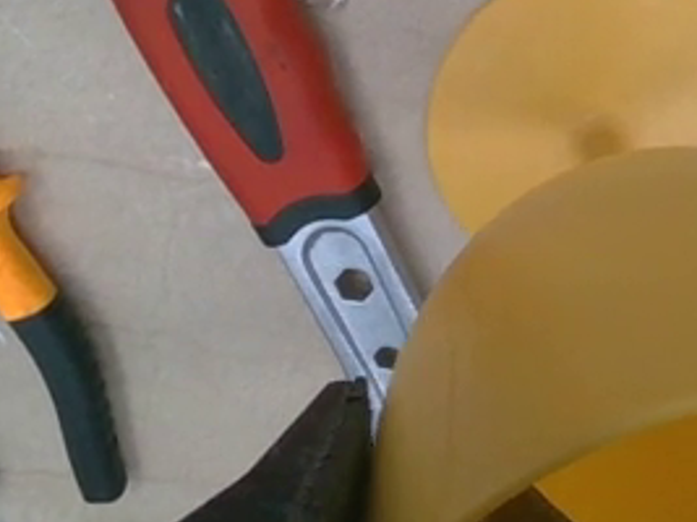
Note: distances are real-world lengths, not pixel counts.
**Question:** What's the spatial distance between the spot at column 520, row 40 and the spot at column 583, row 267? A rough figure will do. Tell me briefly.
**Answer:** The distance is about 5 inches.

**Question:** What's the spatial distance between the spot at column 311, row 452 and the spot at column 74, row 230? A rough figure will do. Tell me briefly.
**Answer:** The distance is about 7 inches.

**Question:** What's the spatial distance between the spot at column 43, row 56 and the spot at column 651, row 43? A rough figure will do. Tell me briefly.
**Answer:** The distance is about 5 inches.

